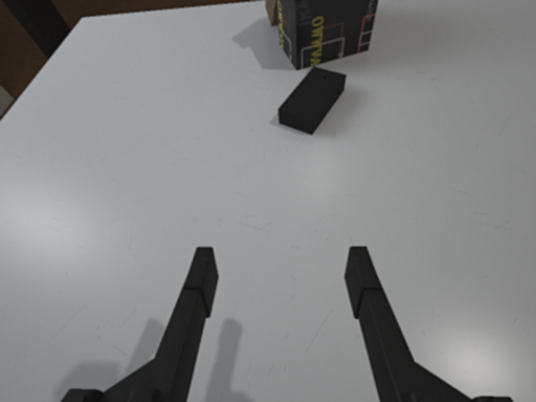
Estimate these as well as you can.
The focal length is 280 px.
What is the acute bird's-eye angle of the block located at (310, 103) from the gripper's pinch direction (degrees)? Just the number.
59
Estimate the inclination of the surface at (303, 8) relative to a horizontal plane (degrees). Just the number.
90
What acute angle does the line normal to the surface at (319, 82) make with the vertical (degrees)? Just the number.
1
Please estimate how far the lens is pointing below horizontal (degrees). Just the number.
57
